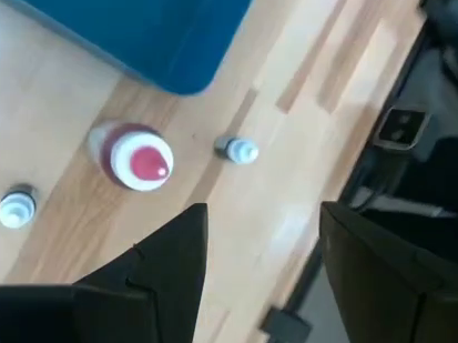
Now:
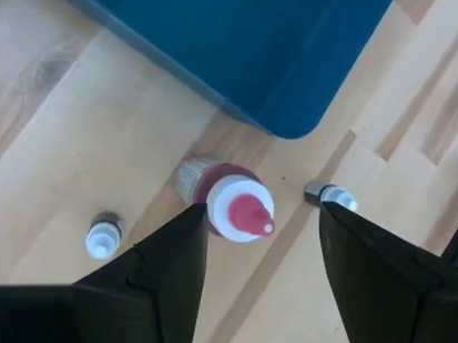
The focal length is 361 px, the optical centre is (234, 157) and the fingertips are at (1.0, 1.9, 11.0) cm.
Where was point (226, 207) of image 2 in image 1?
[127, 161]
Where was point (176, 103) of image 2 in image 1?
[79, 71]
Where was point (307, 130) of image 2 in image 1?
[203, 86]
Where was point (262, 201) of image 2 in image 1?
[159, 151]
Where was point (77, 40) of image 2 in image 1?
out of view
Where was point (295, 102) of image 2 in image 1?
[194, 63]
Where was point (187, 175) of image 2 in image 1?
[95, 139]
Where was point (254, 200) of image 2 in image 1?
[151, 151]
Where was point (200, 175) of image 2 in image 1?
[104, 137]
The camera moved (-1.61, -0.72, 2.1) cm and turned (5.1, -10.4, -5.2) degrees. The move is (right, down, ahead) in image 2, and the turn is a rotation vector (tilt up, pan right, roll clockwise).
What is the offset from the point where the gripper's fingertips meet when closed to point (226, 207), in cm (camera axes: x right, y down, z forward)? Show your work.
Same point in image 1: (127, 161)
Lens distortion: small
With the camera's turn undone = (127, 161) rotated by (-5.1, 10.4, 5.2) degrees = (194, 186)
Disparity in x = 194 - 226 = -32 px
Pixels from centre = 194 - 234 = -40 px
Depth = (focal length * move right - pixels from centre * move ahead) / disparity = (361 * (-1.61) - (-40) * 2.1) / (-32) = (-581.21 - (-84)) / (-32) = -497.21 / (-32) = 15.5 cm
Right of the camera = (x - centre x) * depth / focal length = (226 - 234) * 15.5 / 361 = -0.3 cm
Down from the camera = (y - centre y) * depth / focal length = (207 - 157) * 15.5 / 361 = 2.1 cm
Offset = (right, down, depth) - fingertips = (-0.3, 2.1, 15.5) - (1.0, 1.9, 11.0) = (-1.3, 0.2, 4.5) cm
Would the fingertips close on that exact spot? no
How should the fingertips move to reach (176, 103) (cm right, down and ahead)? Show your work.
Same point in image 1: (79, 71)
Lens distortion: small, but the parallax is too slight for a reliable depth
Depth by eye ≈ 23.4 cm
Right of the camera = (x - centre x) * depth / focal length = (176 - 234) * 23.4 / 361 = -3.8 cm
Down from the camera = (y - centre y) * depth / focal length = (103 - 157) * 23.4 / 361 = -3.5 cm
Offset = (right, down, depth) - fingertips = (-3.8, -3.5, 23.4) - (1.0, 1.9, 11.0) = (-4.8, -5.4, 12.4) cm
Would the fingertips close on that exact spot? no
